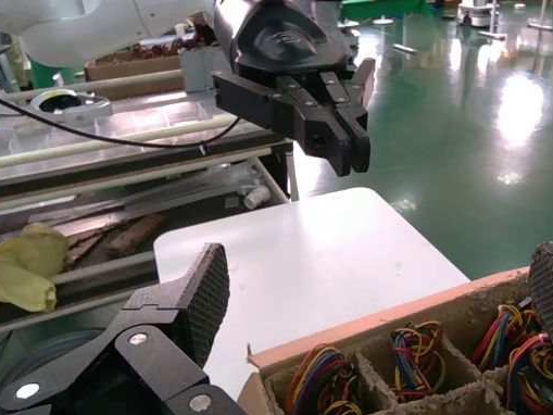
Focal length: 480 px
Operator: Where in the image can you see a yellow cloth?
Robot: (13, 271)
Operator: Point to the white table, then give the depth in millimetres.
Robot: (306, 259), 1033 millimetres
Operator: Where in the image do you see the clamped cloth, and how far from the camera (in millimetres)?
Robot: I can't see the clamped cloth here.
